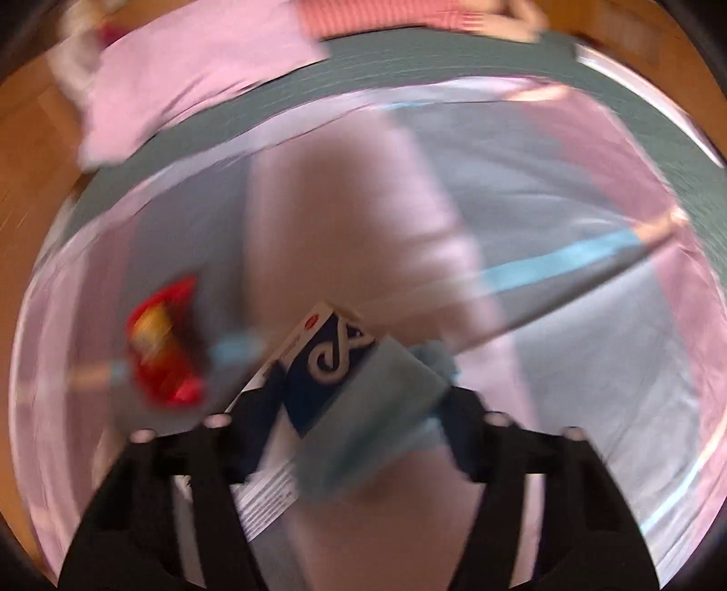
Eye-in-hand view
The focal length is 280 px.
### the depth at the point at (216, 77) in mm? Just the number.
308

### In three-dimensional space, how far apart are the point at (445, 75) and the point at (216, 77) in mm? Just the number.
358

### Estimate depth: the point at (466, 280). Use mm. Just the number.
149

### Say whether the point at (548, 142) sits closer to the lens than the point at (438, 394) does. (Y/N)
N

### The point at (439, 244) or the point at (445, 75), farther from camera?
point at (445, 75)

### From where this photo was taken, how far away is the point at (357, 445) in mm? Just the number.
96

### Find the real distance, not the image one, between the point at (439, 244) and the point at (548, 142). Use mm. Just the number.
178

